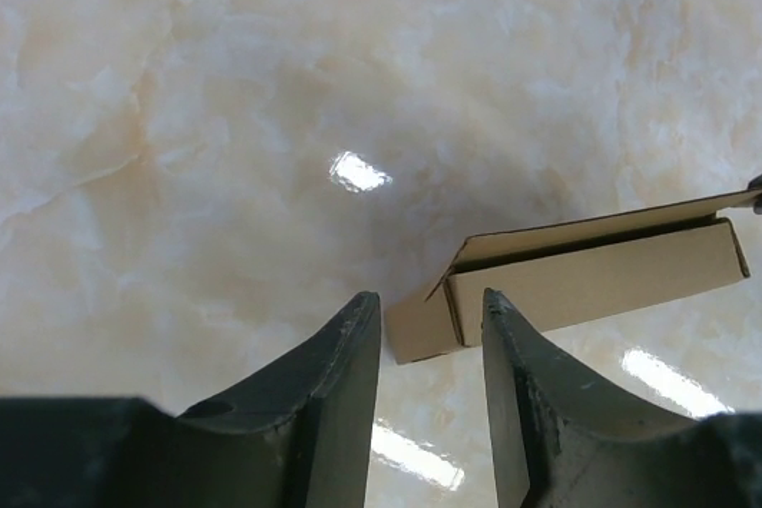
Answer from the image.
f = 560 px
(1) If we only count the gripper's forward direction, how far is the box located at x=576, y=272 from the fingertips? Answer in a sentence.
Solution: Depth-wise, along the approach, the box lies in front of the fingers by 37 millimetres.
(2) pointing line of jaws within 30 millimetres of the box
Solution: No
